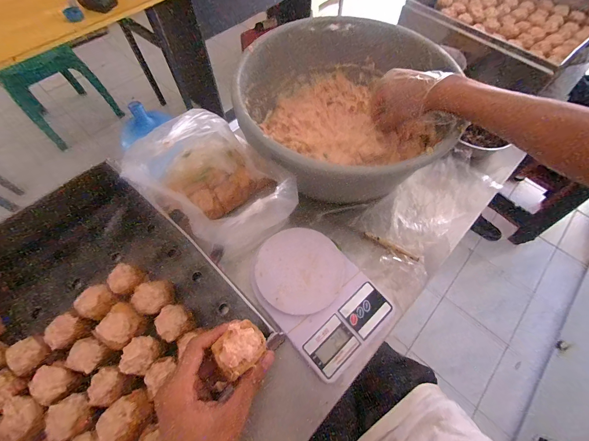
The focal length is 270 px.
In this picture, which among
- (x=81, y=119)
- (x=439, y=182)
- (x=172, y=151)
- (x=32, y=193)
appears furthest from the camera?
(x=81, y=119)

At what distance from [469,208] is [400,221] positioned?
135 mm

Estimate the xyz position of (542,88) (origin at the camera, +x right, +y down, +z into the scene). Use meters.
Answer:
(0.564, -0.302, 0.606)

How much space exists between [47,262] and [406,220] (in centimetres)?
60.5

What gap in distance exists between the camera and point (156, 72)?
1660 millimetres

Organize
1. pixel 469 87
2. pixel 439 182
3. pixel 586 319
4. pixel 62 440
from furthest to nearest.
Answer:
pixel 586 319 → pixel 439 182 → pixel 469 87 → pixel 62 440

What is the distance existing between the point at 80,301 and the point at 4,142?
1713mm

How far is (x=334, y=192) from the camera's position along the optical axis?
1.671 feet

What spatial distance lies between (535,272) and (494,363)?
516 mm

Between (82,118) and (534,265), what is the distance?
2760mm

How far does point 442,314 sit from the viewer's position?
1.19 metres

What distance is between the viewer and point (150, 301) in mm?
370

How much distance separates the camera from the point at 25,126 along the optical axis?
59.07 inches

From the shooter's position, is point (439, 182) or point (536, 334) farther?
point (536, 334)

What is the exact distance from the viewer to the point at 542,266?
1.27 metres

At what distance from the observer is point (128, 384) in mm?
323

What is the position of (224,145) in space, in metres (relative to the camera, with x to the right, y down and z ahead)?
(-0.123, -0.133, 0.472)

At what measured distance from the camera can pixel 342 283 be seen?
1.342 feet

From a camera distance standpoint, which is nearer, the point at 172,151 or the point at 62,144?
the point at 172,151

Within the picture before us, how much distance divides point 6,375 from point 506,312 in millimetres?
1567

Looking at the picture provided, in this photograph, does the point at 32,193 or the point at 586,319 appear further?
the point at 32,193

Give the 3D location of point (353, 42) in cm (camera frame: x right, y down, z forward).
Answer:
(12.1, -36.3, 54.2)

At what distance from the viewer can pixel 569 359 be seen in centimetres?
105.3
